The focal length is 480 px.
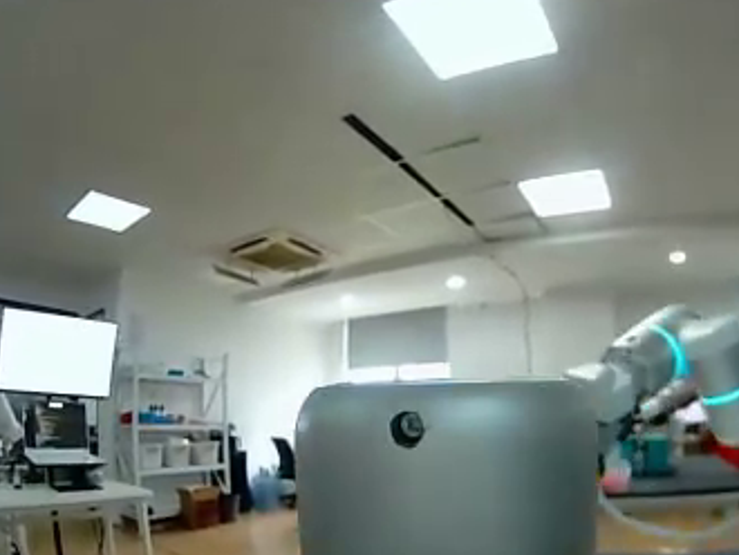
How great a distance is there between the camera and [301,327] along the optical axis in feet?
20.017

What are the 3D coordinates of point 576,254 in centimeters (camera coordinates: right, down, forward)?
(188.6, -26.8, 410.5)

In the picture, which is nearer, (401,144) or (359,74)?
(359,74)

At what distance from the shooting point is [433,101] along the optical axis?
7.956 feet

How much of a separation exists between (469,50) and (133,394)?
4208mm

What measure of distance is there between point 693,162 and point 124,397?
5268 mm

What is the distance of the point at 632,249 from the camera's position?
3.875m

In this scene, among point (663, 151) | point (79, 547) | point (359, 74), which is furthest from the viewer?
point (79, 547)

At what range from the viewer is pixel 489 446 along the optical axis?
0.200 ft

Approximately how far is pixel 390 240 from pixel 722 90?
9.869 feet

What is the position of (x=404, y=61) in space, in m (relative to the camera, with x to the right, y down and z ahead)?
(0.119, -1.054, 2.133)

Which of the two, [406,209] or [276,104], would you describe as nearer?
[276,104]

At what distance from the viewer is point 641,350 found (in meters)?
0.559

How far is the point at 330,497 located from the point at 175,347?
523.7 cm

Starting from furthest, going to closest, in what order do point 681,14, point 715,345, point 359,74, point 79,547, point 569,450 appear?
point 79,547
point 359,74
point 681,14
point 715,345
point 569,450

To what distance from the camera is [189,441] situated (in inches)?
171.13

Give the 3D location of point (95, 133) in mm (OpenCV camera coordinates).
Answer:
(-1682, -947, 2452)

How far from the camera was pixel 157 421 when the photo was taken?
160.62 inches

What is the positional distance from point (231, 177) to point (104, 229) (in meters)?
1.463

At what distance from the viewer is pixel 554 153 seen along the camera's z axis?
2.813 meters

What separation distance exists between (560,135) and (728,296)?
2.929 m

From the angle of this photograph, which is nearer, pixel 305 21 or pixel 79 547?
pixel 305 21

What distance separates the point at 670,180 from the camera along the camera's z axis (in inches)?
112.87
